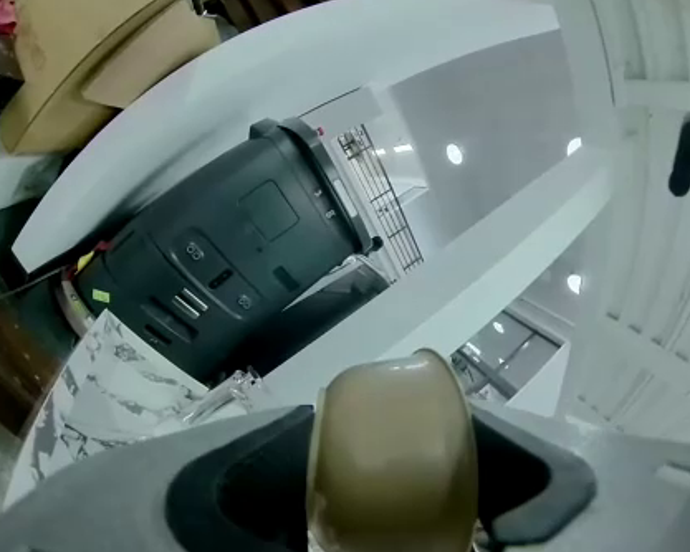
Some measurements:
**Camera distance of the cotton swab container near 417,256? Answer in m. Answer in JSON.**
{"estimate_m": null}

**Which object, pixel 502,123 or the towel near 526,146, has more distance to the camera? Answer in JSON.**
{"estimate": null}

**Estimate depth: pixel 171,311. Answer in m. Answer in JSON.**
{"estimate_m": 0.735}

